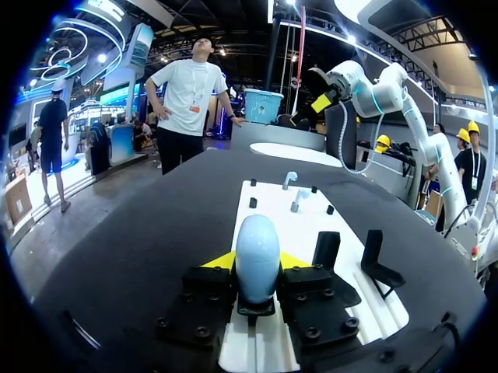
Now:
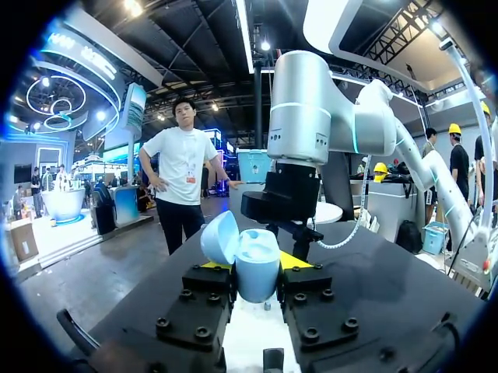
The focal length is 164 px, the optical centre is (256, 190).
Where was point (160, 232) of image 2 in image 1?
[155, 169]
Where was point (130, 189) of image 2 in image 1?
[127, 127]
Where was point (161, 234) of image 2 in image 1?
[155, 170]
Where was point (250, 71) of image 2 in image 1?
[269, 21]
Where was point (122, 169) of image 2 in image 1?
[119, 111]
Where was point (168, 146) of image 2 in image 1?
[177, 75]
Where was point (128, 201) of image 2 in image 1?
[124, 139]
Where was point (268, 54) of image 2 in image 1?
[291, 7]
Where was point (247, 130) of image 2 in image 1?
[253, 79]
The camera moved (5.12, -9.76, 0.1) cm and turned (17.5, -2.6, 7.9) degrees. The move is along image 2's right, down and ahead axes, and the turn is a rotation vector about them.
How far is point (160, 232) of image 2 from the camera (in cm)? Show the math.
Match in image 1: (155, 169)
Lens distortion: too large to triangulate
Depth by eye ≈ 231.4 cm
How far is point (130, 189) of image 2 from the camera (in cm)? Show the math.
Match in image 1: (127, 127)
Lens distortion: too large to triangulate
Depth by eye ≈ 243.9 cm
